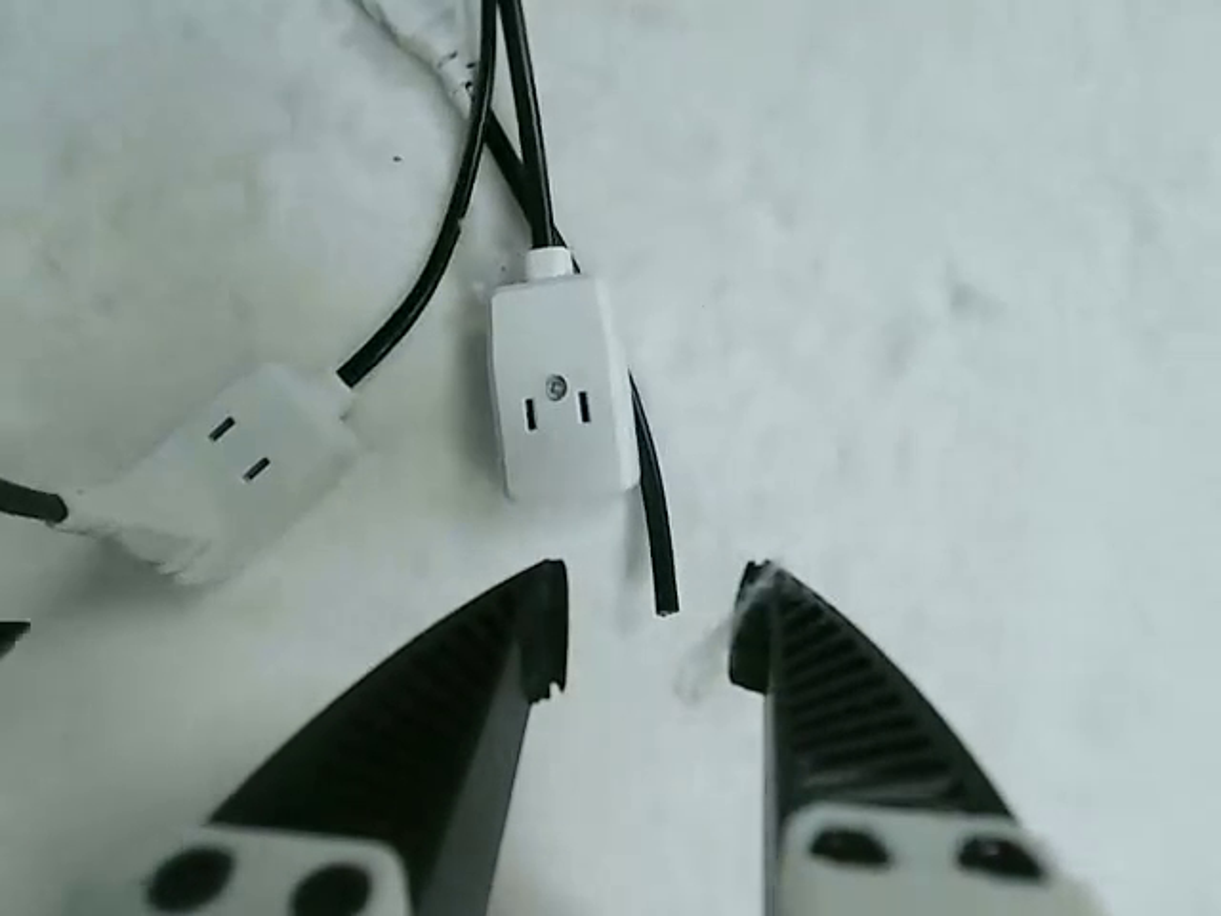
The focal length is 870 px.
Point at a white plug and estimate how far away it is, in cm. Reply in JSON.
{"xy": [561, 390], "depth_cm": 18.9}
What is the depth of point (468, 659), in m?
0.108
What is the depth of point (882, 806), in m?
0.081
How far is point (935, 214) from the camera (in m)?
0.206
